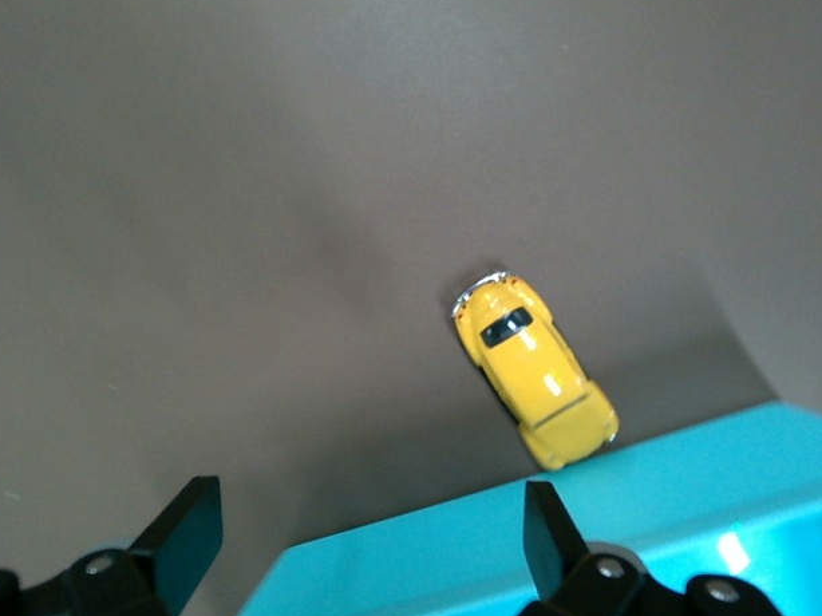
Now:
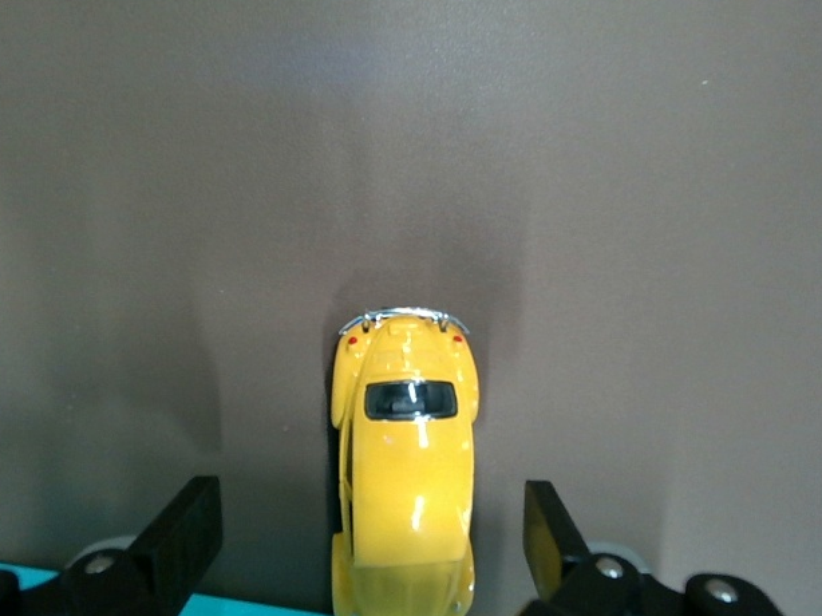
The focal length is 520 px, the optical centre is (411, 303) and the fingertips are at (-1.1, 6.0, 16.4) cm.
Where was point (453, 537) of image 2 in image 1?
[576, 388]
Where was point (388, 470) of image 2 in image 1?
[514, 367]
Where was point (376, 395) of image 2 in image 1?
[488, 335]
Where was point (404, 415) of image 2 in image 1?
[506, 336]
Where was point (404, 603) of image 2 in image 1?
[572, 436]
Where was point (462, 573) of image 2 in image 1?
[601, 407]
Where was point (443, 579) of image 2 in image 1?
[586, 412]
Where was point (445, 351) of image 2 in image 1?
[511, 291]
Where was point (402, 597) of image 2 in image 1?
[569, 434]
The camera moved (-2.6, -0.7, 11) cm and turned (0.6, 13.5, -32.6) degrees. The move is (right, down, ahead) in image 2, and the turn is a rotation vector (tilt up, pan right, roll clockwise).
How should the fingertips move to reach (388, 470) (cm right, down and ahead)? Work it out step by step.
Match in image 1: (514, 367)
Lens distortion: small
Corrected for the turn = (514, 367) rotated by (-0.6, -13.5, 32.6) degrees = (345, 383)
Parallax in y = 383 - 470 = -87 px
Pixels from centre = 383 - 303 = 80 px
Depth = (focal length * move down - pixels from centre * move ahead) / parallax = (520 * (-0.7) - 80 * 11) / (-87) = (-364 - 880) / (-87) = -1244 / (-87) = 14.3 cm
Right of the camera = (x - centre x) * depth / focal length = (388 - 411) * 14.3 / 520 = -0.6 cm
Down from the camera = (y - centre y) * depth / focal length = (470 - 303) * 14.3 / 520 = 4.6 cm
From the fingertips = (right, down, depth) - fingertips = (-0.6, 4.6, 14.3) - (-1.1, 6.0, 16.4) = (0.5, -1.4, -2.1) cm
Between the fingers? maybe
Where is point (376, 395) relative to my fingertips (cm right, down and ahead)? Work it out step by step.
Match in image 1: (488, 335)
Lens distortion: small
Corrected for the turn = (488, 335) rotated by (-0.6, -13.5, 32.6) degrees = (340, 342)
Parallax in y = 342 - 395 = -53 px
Pixels from centre = 342 - 303 = 39 px
Depth = (focal length * move down - pixels from centre * move ahead) / parallax = (520 * (-0.7) - 39 * 11) / (-53) = (-364 - 429) / (-53) = -793 / (-53) = 15.0 cm
Right of the camera = (x - centre x) * depth / focal length = (376 - 411) * 15.0 / 520 = -1.0 cm
Down from the camera = (y - centre y) * depth / focal length = (395 - 303) * 15.0 / 520 = 2.7 cm
From the fingertips = (right, down, depth) - fingertips = (-1.0, 2.7, 15.0) - (-1.1, 6.0, 16.4) = (0.1, -3.3, -1.4) cm
Between the fingers? no
